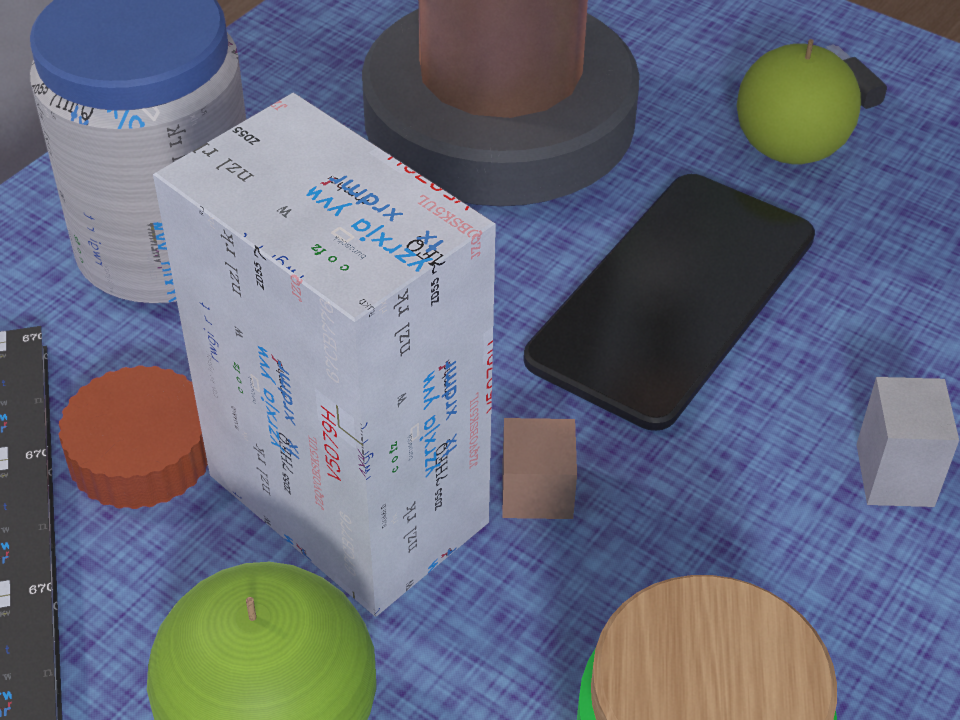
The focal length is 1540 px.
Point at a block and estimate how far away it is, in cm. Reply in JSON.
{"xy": [906, 441], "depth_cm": 60.4}
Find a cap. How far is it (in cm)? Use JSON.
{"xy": [134, 437], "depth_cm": 62.9}
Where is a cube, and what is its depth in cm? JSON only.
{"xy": [539, 468], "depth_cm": 60.9}
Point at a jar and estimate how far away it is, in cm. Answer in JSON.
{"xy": [128, 122], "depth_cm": 62.8}
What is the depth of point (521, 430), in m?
0.622
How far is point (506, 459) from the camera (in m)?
0.612
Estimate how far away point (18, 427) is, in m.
0.640
